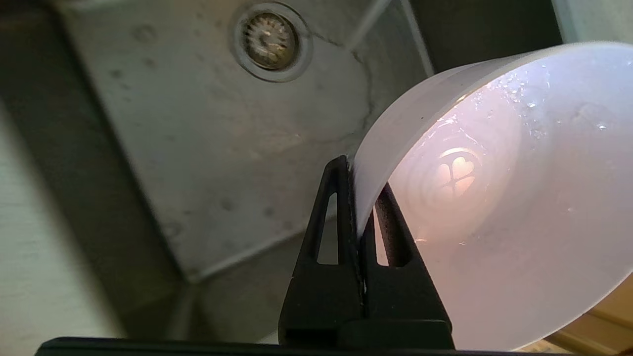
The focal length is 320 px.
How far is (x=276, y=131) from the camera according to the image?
475 millimetres

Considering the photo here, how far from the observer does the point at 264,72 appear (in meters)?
0.47

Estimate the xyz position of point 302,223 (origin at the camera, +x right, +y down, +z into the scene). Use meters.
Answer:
(-0.022, 0.059, 0.473)

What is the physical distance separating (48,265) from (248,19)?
388mm

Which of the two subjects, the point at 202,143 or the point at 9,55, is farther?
the point at 202,143

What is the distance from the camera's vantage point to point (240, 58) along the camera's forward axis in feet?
1.49

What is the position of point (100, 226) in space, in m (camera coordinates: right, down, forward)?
(-0.179, 0.036, 0.260)

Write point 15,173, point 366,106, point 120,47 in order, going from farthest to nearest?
point 366,106 > point 120,47 > point 15,173

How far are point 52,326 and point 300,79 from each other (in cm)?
40.9

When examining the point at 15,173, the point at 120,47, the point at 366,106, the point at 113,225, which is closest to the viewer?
the point at 15,173

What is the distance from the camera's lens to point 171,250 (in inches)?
17.03

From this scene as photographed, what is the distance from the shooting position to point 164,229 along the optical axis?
434mm

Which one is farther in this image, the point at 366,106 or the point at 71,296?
the point at 366,106

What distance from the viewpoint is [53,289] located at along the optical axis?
20.5 centimetres

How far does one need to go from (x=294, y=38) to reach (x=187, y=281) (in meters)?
0.38

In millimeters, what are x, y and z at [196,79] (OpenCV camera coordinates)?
(-166, -143, 436)

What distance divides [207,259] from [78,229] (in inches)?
9.05

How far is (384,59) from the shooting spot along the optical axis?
53.4 cm

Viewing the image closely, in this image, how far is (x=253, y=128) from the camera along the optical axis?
0.47 m

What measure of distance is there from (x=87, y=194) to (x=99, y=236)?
0.04 m

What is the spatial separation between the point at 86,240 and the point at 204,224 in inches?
8.57

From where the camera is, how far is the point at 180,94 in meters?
0.43

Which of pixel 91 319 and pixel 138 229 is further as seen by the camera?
pixel 138 229
